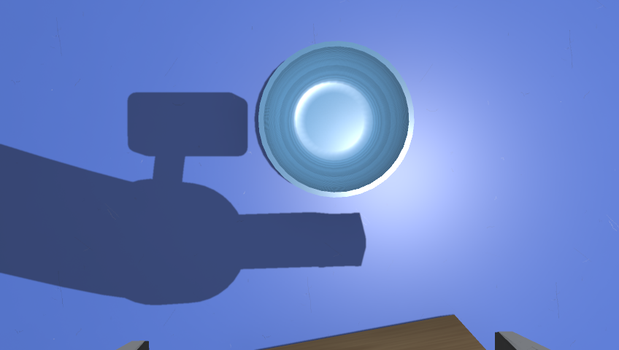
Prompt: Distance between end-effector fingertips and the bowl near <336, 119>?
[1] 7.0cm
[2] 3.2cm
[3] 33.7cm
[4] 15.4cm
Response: [4] 15.4cm

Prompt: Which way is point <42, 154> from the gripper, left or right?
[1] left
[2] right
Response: [1] left

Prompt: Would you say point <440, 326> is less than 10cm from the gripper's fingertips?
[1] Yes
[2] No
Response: [2] No

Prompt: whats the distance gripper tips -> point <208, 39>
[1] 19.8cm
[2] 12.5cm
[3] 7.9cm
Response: [1] 19.8cm

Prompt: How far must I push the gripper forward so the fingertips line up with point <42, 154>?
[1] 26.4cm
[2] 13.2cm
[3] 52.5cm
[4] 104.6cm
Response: [2] 13.2cm

